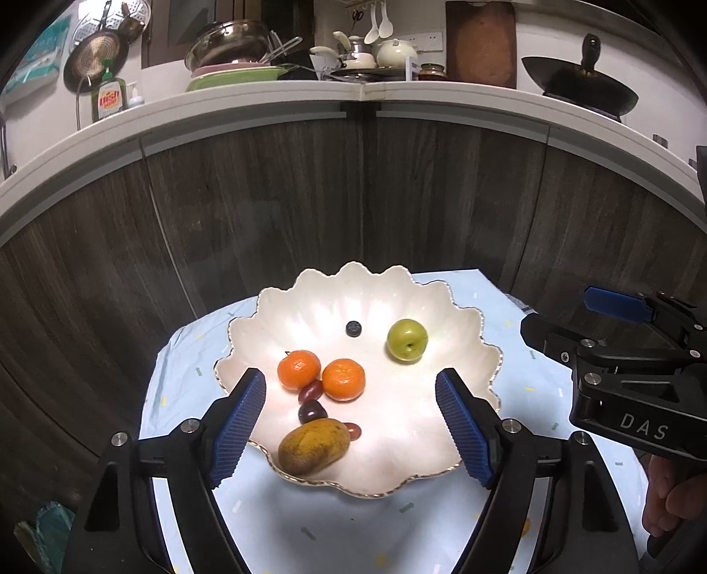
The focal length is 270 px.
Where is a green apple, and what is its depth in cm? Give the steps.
Position in the image: (407, 340)
Endpoints: (399, 362), (414, 319)
Apparent size = √((414 − 399)² + (362 − 319)²) = 46 px
Actual size ≈ 5.2 cm
Depth = focal length × actual size ÷ apparent size = 270 × 5.2 ÷ 46 = 30.5 cm
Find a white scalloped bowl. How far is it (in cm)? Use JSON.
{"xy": [468, 366], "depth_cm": 26.9}
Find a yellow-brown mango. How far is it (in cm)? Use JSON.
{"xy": [312, 445], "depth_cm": 18.1}
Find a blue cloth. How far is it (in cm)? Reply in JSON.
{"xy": [353, 530], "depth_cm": 17.2}
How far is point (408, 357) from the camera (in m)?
0.30
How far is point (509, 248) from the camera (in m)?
0.42
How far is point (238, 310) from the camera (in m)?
0.40
